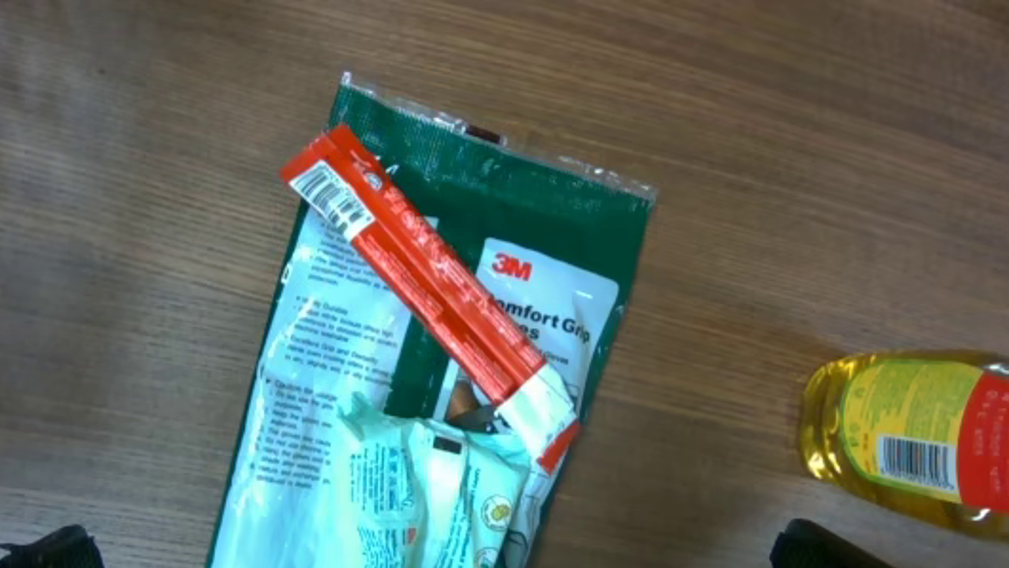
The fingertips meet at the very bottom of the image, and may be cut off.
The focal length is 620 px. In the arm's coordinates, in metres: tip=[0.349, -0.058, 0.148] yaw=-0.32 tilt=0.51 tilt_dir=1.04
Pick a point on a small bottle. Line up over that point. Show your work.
Small bottle: at (930, 424)
Spot straight below the gripper: (409, 452)
Offset right in the picture: about 0.183 m
Offset up in the picture: about 0.012 m
Picture right, in the arm's axes = (cos(yaw), sin(yaw)) = (cos(-0.32), sin(-0.32)) = (0.949, -0.315)
Picture up, in the arm's axes = (-sin(yaw), cos(yaw)) = (0.315, 0.949)
Move = offset right * picture right + offset up * picture up = 0.183 * (0.949, -0.315) + 0.012 * (0.315, 0.949) = (0.177, -0.046) m
Target = tip + move = (0.349, -0.058) + (0.177, -0.046) = (0.526, -0.104) m
Distance to move = sqrt(0.177^2 + (-0.046)^2) = 0.183 m
Already lined up (within 0.02 m)? 0.183 >= 0.02, so no
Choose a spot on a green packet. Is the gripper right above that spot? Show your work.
Green packet: at (540, 221)
Spot straight below the gripper: (409, 452)
Offset right in the picture: about 0.055 m
Offset up in the picture: about 0.092 m
Picture right, in the arm's axes = (cos(yaw), sin(yaw)) = (cos(-0.32), sin(-0.32)) = (0.949, -0.315)
Picture up, in the arm's axes = (-sin(yaw), cos(yaw)) = (0.315, 0.949)
Move = offset right * picture right + offset up * picture up = 0.055 * (0.949, -0.315) + 0.092 * (0.315, 0.949) = (0.081, 0.070) m
Target = tip + move = (0.349, -0.058) + (0.081, 0.070) = (0.430, 0.012) m
Distance to move = sqrt(0.081^2 + 0.070^2) = 0.107 m
Lined up (within 0.02 m)? 0.107 >= 0.02, so no
